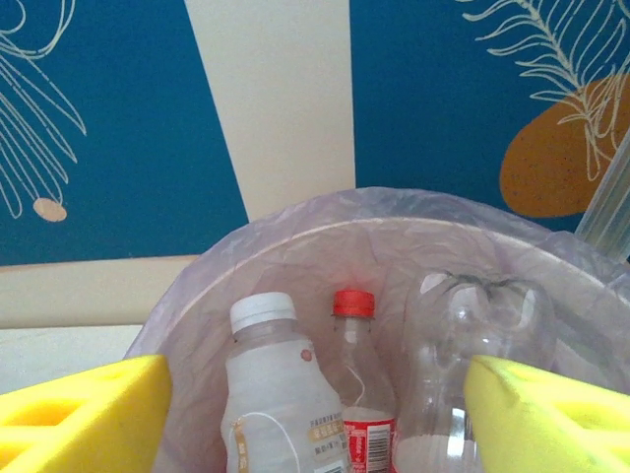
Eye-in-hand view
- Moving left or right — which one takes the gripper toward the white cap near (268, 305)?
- left
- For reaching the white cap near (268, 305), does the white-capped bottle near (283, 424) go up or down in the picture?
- up
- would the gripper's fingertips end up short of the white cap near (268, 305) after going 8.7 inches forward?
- no
